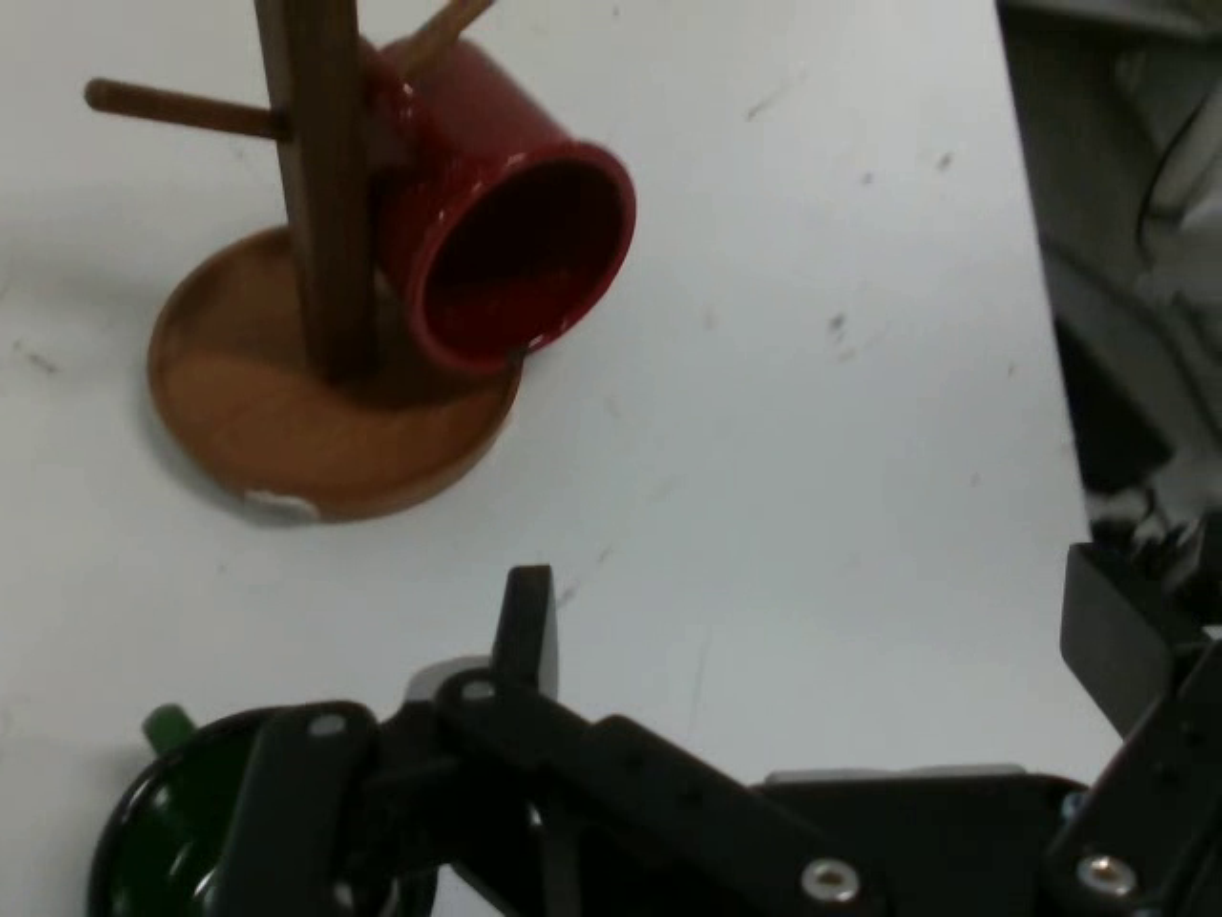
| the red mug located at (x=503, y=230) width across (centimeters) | 9.6 |
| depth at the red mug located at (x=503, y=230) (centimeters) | 48.1 |
